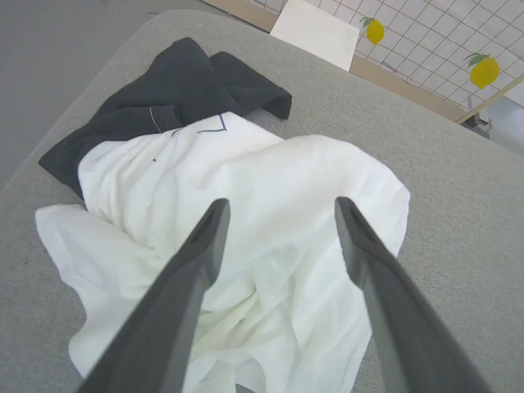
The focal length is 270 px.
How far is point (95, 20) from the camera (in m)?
0.74
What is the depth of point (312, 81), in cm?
33.5
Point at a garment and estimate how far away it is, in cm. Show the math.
Pixel: (192, 86)
Endpoints: (50, 149), (254, 71)
Span in pixels = √((254 − 50)² + (149 − 71)²) = 218 px
Actual span ≈ 21.6 cm
Distance from the camera = focal length × actual span / span in pixels = 270 × 21.6 / 218 = 26.8 cm
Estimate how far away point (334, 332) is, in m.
0.18
